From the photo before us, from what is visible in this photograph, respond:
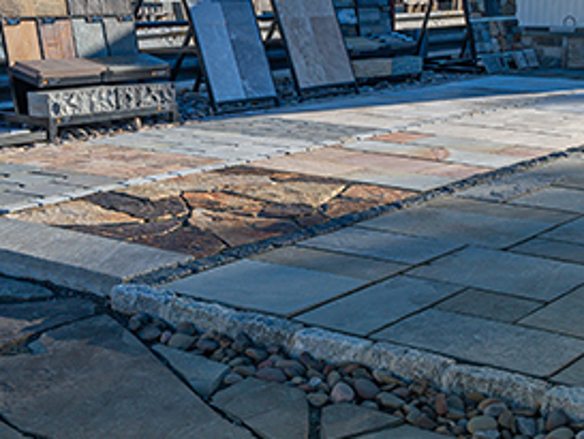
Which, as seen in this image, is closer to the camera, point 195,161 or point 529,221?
point 529,221

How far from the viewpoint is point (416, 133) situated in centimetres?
833

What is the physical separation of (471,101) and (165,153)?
413 cm

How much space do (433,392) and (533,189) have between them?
122 inches

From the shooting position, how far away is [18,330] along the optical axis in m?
3.81

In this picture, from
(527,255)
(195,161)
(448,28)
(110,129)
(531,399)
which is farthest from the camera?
(448,28)

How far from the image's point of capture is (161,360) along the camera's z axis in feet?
11.6

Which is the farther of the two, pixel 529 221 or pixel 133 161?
pixel 133 161

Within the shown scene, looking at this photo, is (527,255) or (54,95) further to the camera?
(54,95)

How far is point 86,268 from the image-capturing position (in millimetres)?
4331

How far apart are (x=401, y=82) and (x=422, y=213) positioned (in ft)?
23.1

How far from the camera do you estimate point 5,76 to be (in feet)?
28.0

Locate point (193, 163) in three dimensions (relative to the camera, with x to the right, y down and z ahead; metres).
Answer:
(-0.67, -0.38, 6.99)

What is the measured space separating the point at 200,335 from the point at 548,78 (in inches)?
397

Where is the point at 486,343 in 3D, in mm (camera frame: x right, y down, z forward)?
(643, 412, 3468)

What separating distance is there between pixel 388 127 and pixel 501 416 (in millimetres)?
5796

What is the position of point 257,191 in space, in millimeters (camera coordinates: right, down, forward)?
(-205, -163, 6057)

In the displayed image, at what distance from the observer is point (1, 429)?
2982mm

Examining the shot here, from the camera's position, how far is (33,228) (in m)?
5.03

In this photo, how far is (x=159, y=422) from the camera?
3.06 m

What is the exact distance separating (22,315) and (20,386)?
2.43ft

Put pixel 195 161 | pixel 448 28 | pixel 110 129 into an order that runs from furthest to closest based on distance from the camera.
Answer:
1. pixel 448 28
2. pixel 110 129
3. pixel 195 161

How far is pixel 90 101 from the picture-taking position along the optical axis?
27.7 ft
